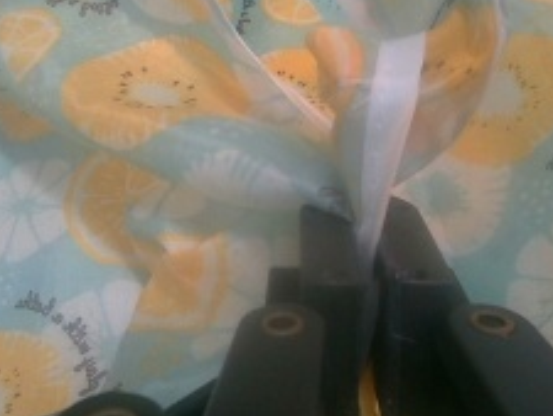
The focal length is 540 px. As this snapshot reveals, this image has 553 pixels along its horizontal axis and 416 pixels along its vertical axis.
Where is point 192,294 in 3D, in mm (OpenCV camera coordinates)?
(-20, 21, 132)

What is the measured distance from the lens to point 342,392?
0.076m

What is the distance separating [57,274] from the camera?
0.541ft

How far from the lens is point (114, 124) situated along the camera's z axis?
145 mm

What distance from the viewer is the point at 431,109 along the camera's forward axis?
119mm

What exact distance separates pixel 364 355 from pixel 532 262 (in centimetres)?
5.8

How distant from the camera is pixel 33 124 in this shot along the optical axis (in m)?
0.193

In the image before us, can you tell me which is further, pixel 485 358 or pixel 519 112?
pixel 519 112

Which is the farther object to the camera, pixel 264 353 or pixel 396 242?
pixel 396 242

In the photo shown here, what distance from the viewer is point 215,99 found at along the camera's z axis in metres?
0.148

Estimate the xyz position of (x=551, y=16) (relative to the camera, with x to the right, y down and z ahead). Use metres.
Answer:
(0.079, -0.055, 0.148)

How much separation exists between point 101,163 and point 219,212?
0.197 feet

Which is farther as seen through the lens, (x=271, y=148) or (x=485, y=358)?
(x=271, y=148)

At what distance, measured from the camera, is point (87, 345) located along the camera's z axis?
0.153 meters

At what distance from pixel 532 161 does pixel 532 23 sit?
0.048 metres

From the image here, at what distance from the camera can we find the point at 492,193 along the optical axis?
0.132 meters

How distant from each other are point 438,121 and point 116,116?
8.4 centimetres
